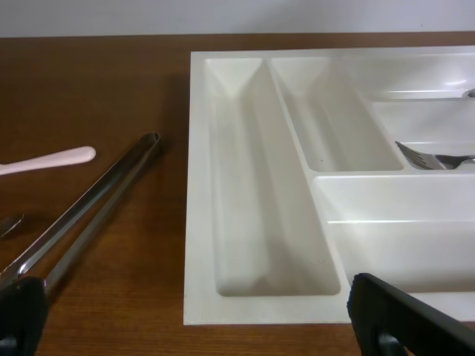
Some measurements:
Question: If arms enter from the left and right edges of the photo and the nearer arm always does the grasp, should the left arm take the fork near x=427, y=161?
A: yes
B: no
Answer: B

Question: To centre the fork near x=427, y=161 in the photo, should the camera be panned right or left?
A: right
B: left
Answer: A

